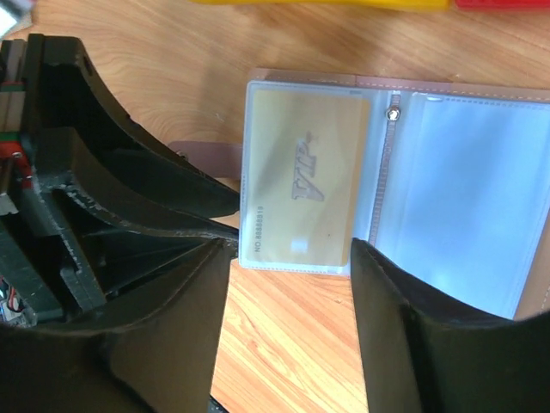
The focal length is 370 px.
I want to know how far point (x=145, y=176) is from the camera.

18.0 centimetres.

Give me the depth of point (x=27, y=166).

11.0 centimetres.

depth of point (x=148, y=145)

17.0 centimetres.

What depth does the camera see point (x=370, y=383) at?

10.8 centimetres.

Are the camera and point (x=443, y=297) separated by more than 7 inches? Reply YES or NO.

NO.

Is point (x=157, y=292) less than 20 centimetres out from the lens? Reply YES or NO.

YES.

